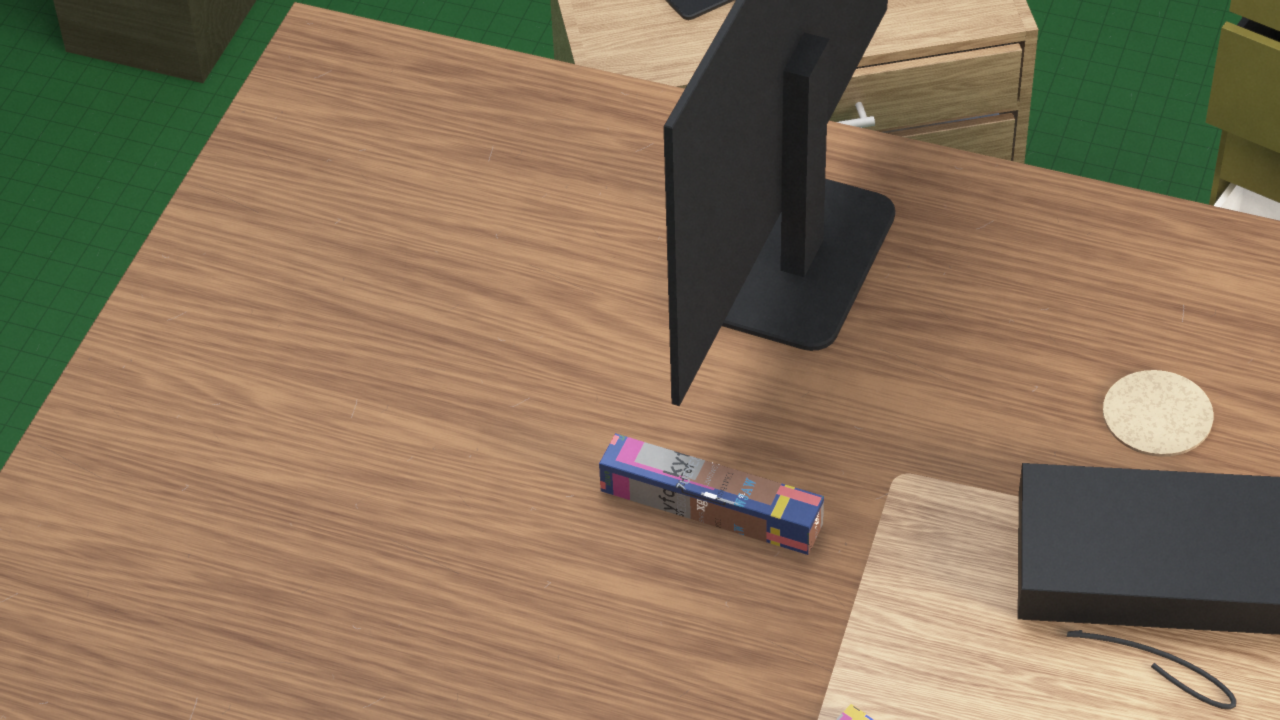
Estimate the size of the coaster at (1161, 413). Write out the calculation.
True size ≈ 10.2 cm
Endpoints: (1103, 413), (1212, 413)
Size in the image = 1212 − 1103 = 109 px
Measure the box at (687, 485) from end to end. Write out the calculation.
True size ≈ 21.2 cm
Endpoints: (601, 459), (820, 527)
Size in the image = √((820 − 601)² + (527 − 459)²) = 229 px
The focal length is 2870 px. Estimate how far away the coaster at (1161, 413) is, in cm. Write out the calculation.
Depth = focal length × true size ÷ size in the image = 2870 × 10.2 ÷ 109 = 268.6 cm
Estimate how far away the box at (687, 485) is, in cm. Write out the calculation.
Depth = focal length × true size ÷ size in the image = 2870 × 21.2 ÷ 229 = 265.7 cm
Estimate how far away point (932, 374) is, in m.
2.76
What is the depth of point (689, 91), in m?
2.38
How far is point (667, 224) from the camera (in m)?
2.44
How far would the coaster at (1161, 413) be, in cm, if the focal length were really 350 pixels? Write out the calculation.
Depth = focal length × true size ÷ size in the image = 350 × 10.2 ÷ 109 = 32.8 cm
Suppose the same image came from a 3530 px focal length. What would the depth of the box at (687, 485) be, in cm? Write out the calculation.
Depth = focal length × true size ÷ size in the image = 3530 × 21.2 ÷ 229 = 326.8 cm
